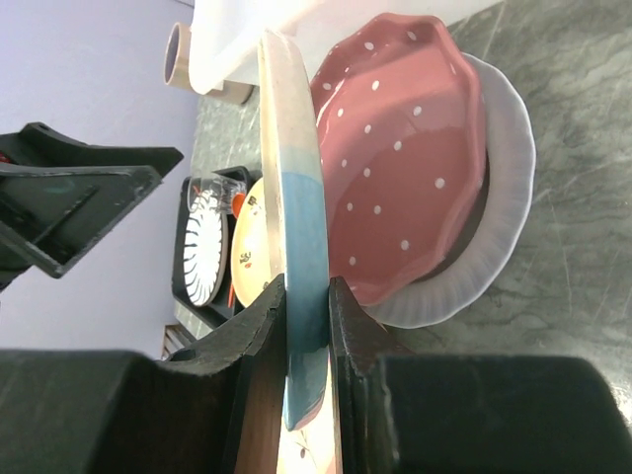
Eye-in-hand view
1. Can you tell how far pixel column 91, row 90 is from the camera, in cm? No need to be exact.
76
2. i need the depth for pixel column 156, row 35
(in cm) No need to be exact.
82
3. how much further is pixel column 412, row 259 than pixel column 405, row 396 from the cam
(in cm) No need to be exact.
21
